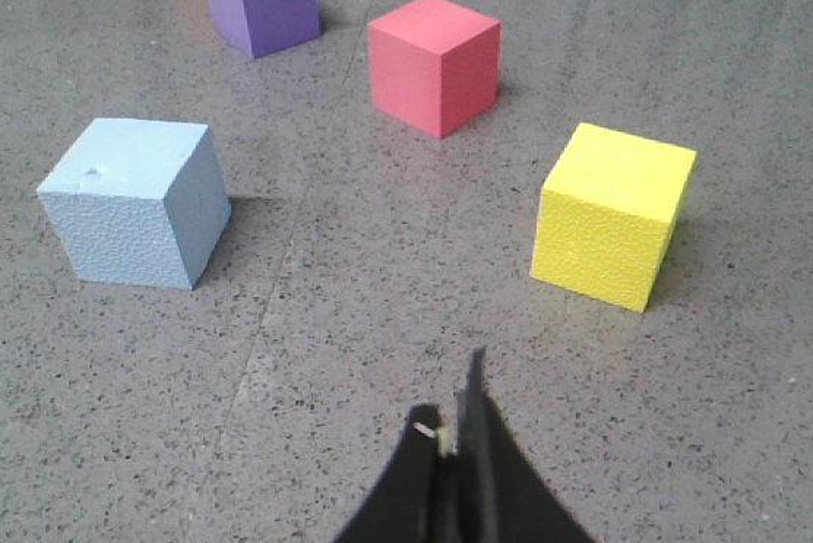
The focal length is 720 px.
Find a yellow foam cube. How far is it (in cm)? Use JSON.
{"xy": [613, 189], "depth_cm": 33.3}
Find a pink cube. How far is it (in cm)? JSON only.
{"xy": [435, 49], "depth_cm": 43.1}
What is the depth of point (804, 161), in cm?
45.4
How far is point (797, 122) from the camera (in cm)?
48.6
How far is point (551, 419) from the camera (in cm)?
31.2
